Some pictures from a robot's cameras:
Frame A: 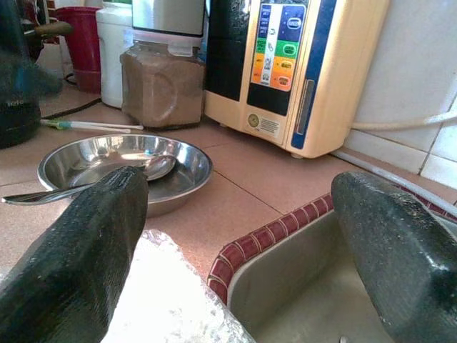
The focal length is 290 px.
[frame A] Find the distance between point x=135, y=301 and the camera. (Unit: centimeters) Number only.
13.7
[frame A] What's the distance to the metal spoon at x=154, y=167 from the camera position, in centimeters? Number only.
31.2
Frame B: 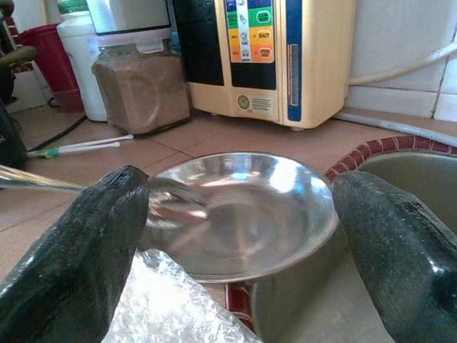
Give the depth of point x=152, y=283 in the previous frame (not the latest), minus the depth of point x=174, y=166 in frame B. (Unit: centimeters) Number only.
-12.9
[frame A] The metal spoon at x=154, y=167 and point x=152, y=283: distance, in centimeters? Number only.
17.9
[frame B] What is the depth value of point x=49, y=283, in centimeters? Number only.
5.2
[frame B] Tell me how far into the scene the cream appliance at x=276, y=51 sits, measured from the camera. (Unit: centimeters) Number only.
32.4
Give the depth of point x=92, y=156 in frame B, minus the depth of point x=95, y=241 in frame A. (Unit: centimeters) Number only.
33.2
